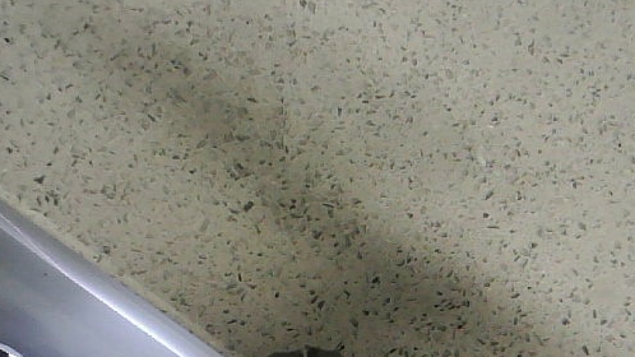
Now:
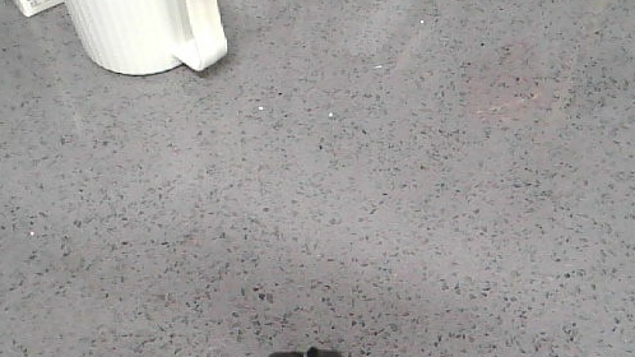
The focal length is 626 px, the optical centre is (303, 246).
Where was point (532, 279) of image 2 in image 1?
[616, 58]
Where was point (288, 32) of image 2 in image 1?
out of view
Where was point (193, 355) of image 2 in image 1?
[212, 51]
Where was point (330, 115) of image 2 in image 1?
out of view
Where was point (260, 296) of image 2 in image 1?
[301, 3]
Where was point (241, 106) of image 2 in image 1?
out of view
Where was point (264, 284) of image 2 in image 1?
out of view
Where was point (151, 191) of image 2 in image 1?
out of view
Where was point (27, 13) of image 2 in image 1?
out of view
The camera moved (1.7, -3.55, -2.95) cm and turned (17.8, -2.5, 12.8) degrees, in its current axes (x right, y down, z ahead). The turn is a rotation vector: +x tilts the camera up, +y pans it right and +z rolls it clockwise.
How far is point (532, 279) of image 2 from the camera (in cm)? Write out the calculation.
Match in image 1: (616, 58)
Lens distortion: small
Without the rotation = (616, 58) rotated by (-17.8, 2.5, -12.8) degrees = (604, 190)
Shift in y = 190 − 279 = -89 px
Pixels from centre = 190 − 246 = -56 px
Depth = (focal length × move down − pixels from centre × move ahead) / shift = (626 × (-3.55) − (-56) × (-2.95)) / (-89) = (-2222.3 − 165.2) / (-89) = -2387.5 / (-89) = 26.8 cm
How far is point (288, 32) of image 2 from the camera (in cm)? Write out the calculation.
Match in image 1: out of view, so can't triangulate
Depth by eye ≈ 38.1 cm
